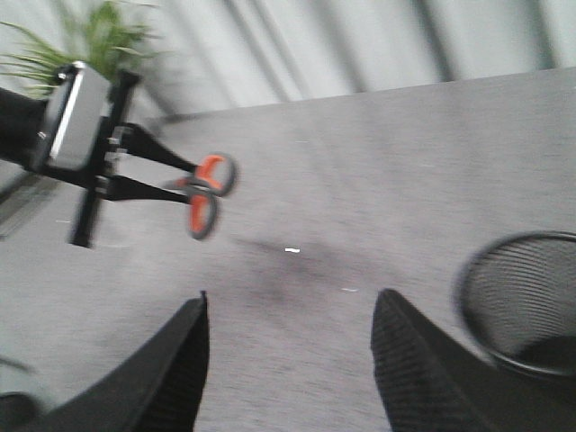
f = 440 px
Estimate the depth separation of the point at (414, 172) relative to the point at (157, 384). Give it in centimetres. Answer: 44.9 centimeters
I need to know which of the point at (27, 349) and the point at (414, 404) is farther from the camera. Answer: The point at (27, 349)
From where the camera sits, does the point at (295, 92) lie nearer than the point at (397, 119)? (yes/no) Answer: No
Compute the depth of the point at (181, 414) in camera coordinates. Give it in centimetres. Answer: 8.6 centimeters
